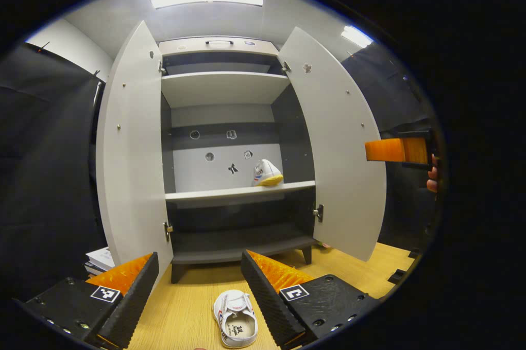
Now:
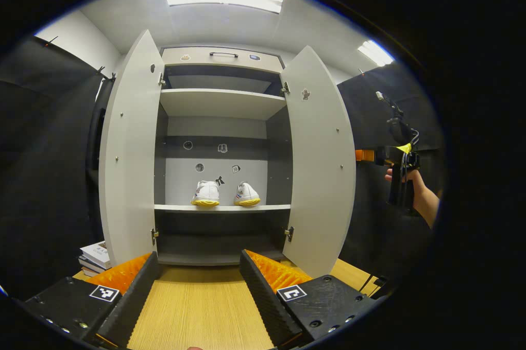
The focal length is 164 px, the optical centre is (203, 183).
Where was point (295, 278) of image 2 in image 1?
on the gripper
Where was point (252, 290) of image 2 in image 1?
on the gripper
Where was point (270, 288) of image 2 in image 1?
on the gripper
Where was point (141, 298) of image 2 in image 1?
on the gripper
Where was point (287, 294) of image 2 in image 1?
on the gripper
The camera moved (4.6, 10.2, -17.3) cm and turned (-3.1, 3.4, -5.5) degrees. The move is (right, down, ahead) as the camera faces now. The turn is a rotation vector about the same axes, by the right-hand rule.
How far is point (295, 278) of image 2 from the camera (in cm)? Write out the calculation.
Match in image 1: it moves with the camera, so can't triangulate
Depth by eye ≈ 8.3 cm
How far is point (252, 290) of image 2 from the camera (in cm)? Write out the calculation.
Match in image 1: it moves with the camera, so can't triangulate
Depth by eye ≈ 10.0 cm
